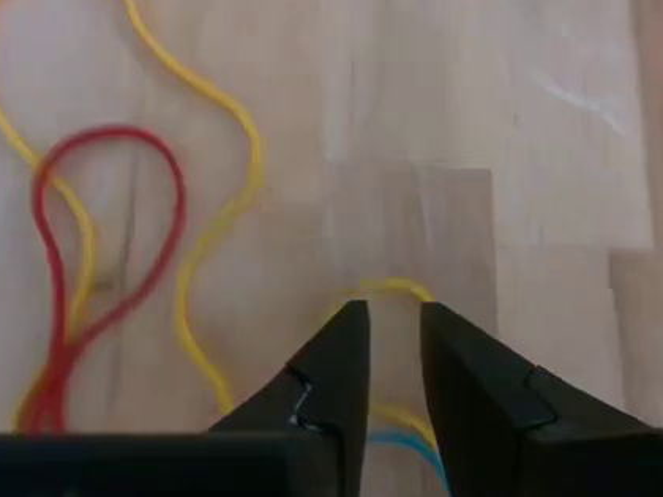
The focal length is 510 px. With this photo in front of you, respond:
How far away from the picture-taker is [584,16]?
13.8 centimetres

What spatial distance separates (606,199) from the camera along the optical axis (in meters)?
0.131

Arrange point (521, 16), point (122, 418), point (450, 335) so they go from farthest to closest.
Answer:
point (521, 16) → point (122, 418) → point (450, 335)

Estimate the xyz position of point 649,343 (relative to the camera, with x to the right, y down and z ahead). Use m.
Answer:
(0.080, 0.024, 0.126)

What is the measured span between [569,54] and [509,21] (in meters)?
0.019

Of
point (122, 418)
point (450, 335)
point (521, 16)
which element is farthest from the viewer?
point (521, 16)

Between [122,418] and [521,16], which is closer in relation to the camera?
[122,418]

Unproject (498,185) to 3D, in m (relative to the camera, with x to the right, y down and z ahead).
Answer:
(0.043, -0.016, 0.129)

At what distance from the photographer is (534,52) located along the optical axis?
0.444ft

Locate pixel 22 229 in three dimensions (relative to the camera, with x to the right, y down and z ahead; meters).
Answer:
(-0.071, -0.004, 0.121)

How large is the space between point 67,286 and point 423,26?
0.109 m

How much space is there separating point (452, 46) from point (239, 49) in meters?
0.056

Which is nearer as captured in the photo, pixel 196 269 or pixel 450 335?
pixel 450 335

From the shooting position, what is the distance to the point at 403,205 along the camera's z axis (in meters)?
0.127

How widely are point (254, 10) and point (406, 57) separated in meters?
0.041

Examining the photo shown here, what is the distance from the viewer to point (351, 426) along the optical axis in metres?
0.064

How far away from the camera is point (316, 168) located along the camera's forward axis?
127 millimetres

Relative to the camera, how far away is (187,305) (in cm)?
12.0

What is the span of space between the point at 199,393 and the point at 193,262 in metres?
0.030

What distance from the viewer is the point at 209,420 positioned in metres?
0.117

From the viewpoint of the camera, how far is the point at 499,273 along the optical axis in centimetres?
12.6

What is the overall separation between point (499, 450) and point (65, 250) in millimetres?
102
